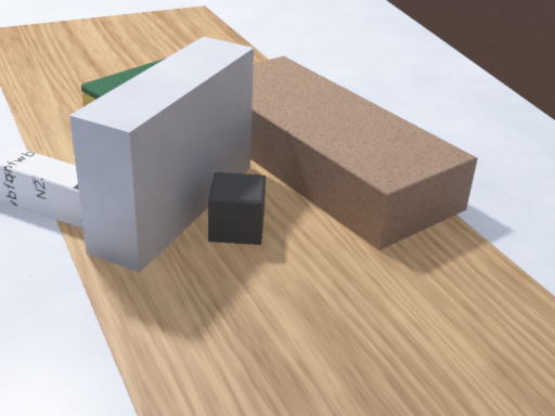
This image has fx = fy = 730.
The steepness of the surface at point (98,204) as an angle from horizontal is 90 degrees.
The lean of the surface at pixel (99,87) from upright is 89 degrees.
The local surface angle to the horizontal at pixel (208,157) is 90 degrees.
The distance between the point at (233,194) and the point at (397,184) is 4 inches.
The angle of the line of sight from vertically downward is 57 degrees.
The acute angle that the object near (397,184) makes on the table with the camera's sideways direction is 52 degrees.
